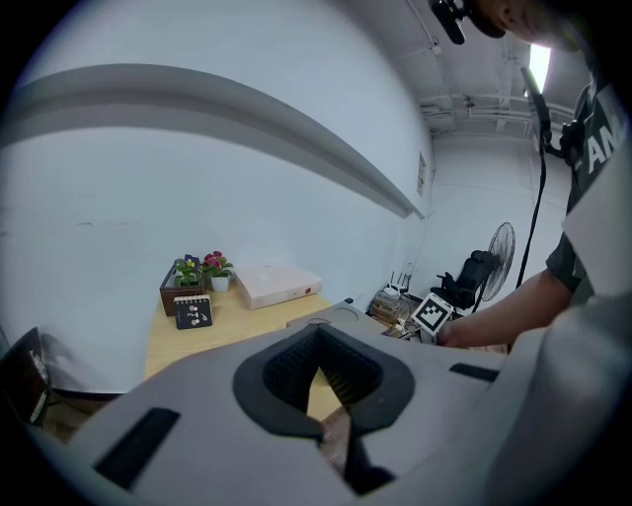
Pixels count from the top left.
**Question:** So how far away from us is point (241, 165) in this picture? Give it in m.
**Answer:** 0.525 meters from the camera.

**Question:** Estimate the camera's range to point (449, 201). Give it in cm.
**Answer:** Its depth is about 186.5 centimeters.

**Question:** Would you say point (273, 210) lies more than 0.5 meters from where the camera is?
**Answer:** Yes

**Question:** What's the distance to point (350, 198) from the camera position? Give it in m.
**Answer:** Estimated at 1.016 meters.

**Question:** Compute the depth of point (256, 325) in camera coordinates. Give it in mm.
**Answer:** The camera is 395 millimeters from point (256, 325).

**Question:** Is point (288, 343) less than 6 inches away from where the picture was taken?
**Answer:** Yes

